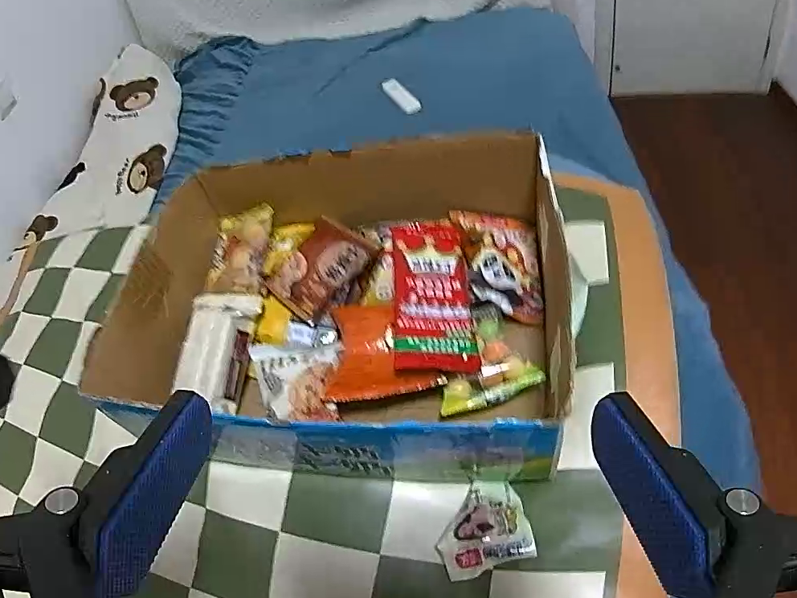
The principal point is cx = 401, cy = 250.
<question>Taking the camera as the origin, where is the red snack pack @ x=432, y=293? Express it as x, y, z in cm along x right, y forward, z up.</question>
<answer>[2.2, 35.8, -2.7]</answer>
